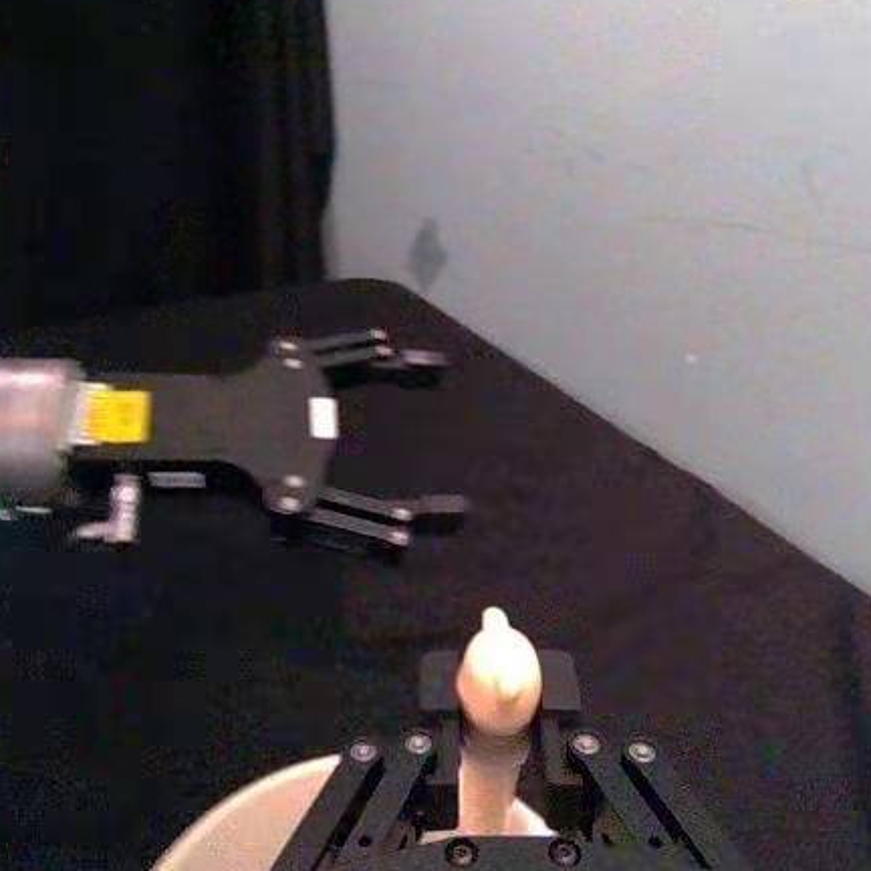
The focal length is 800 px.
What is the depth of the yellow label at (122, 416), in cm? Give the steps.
Actual size ≈ 2.2 cm
Endpoints: (87, 416), (150, 416)
Apparent size = 150 − 87 = 63 px
Depth = focal length × actual size ÷ apparent size = 800 × 2.2 ÷ 63 = 27.9 cm
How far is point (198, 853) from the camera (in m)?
0.225
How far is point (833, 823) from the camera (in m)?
0.315
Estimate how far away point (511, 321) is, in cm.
67.7
